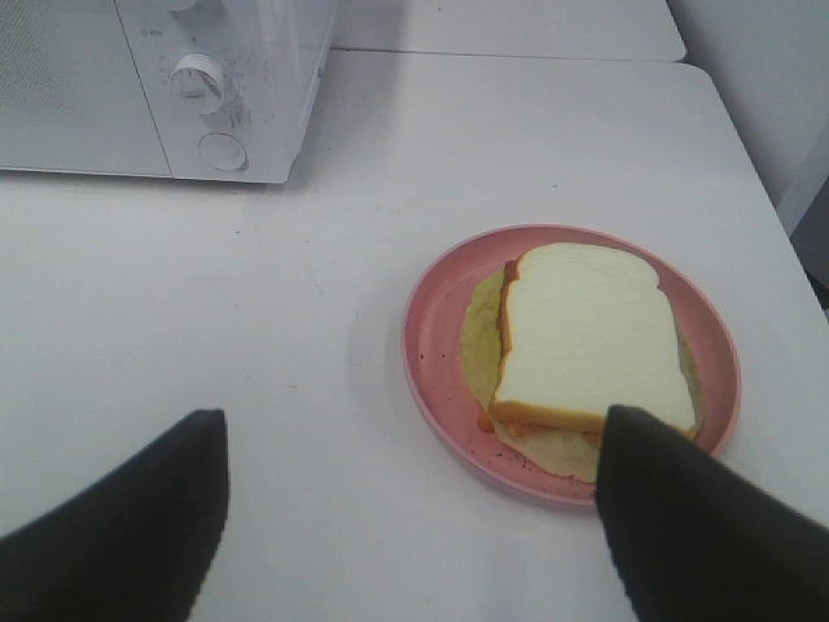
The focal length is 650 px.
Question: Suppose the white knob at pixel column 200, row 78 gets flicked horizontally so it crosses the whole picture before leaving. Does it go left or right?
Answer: right

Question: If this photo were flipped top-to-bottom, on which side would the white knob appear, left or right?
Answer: left

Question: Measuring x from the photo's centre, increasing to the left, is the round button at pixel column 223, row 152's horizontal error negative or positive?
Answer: positive

